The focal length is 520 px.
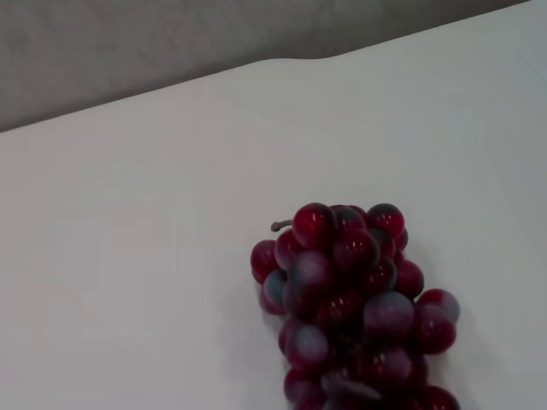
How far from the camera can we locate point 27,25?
0.377 metres

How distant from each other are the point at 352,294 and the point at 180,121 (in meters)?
0.229

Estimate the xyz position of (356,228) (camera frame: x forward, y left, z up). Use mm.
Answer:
(214, -37, -9)

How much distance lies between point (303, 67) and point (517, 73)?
0.495 feet

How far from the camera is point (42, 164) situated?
0.383 m

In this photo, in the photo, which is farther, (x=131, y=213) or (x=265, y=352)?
(x=131, y=213)

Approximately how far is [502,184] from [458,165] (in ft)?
0.089

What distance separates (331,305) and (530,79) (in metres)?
0.242

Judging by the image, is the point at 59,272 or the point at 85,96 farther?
the point at 85,96

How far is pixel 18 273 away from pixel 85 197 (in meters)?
0.064

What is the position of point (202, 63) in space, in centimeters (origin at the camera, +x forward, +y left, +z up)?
(42.8, 5.4, 11.8)

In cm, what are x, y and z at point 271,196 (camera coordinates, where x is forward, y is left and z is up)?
(31.9, -0.2, 0.7)

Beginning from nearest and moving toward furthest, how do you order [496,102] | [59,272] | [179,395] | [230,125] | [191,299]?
1. [179,395]
2. [191,299]
3. [59,272]
4. [496,102]
5. [230,125]

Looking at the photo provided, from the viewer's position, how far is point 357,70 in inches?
15.44

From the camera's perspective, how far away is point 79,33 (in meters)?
0.390

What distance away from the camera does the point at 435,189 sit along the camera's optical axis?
300mm

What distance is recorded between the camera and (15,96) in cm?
41.4

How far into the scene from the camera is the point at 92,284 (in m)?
0.296

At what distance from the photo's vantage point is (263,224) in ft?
0.999

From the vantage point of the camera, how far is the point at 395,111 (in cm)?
35.3

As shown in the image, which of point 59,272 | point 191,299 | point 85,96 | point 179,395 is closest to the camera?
point 179,395

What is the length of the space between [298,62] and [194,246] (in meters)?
0.189

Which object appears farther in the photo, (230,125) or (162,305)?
(230,125)
